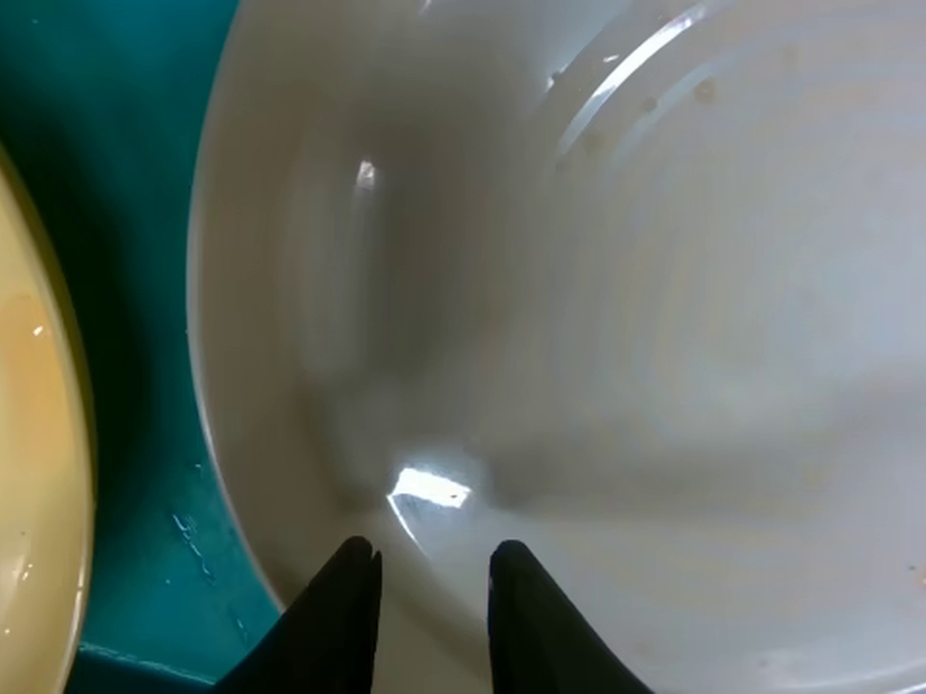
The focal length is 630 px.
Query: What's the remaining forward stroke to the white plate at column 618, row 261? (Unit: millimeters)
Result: 25 mm
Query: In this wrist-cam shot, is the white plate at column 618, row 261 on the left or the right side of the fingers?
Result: right
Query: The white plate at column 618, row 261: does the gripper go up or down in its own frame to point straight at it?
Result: up
